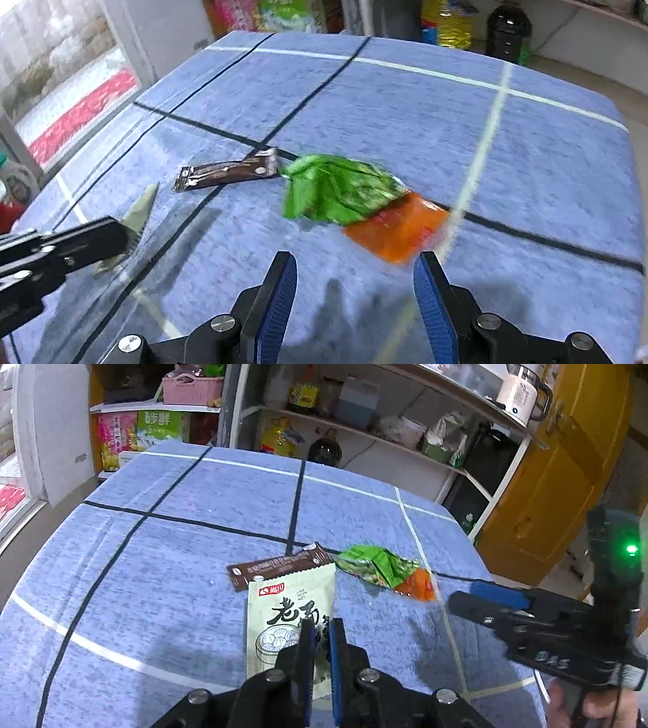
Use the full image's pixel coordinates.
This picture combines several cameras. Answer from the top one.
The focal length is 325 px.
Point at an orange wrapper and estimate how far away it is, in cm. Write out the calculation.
Pixel: (397, 228)
Opposite edges: (367, 250), (441, 206)
Apparent span = sqrt((441 - 367)^2 + (250 - 206)^2) = 86 px
Real span: about 5.3 cm
Distance from the camera = focal length * real span / apparent span = 325 * 5.3 / 86 = 20.0 cm
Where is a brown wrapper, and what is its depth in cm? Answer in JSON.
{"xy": [225, 172], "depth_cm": 23.8}
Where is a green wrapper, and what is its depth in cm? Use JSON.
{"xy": [339, 191], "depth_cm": 19.4}
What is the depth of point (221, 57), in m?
0.418
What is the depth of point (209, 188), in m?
0.238
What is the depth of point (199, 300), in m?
0.174
